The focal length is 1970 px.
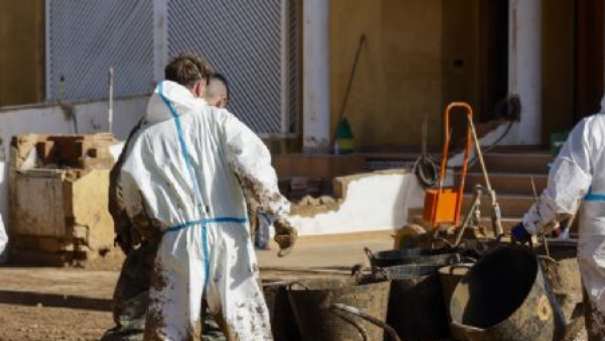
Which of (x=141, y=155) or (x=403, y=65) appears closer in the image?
(x=141, y=155)

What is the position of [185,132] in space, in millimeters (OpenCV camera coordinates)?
(-538, -176, 9085)

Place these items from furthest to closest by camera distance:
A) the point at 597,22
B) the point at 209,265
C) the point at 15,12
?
the point at 15,12 > the point at 597,22 > the point at 209,265

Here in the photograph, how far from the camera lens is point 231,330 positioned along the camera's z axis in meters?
9.02

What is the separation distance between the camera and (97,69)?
79.1 ft

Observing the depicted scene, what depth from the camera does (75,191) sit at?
17096mm

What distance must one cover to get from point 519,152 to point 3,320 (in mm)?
7499

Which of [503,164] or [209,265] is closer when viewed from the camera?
[209,265]

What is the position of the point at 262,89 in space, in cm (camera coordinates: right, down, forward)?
(-46, -93, 2262)

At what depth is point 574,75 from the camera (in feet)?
71.2

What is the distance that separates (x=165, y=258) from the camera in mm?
9019

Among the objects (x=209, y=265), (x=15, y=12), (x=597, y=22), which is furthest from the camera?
(x=15, y=12)

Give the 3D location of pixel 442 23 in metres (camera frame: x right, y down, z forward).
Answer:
(1.56, -1.64, 22.17)

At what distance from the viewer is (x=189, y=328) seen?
904cm

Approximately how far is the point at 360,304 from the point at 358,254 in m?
8.53

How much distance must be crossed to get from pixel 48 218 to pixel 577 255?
8533mm

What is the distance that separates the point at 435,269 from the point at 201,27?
1345 centimetres

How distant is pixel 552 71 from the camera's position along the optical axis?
21402 mm

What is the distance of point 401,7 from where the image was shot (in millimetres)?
22268

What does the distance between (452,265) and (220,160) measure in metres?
1.42

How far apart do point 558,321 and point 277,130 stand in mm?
13242

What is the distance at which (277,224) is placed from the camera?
8950mm
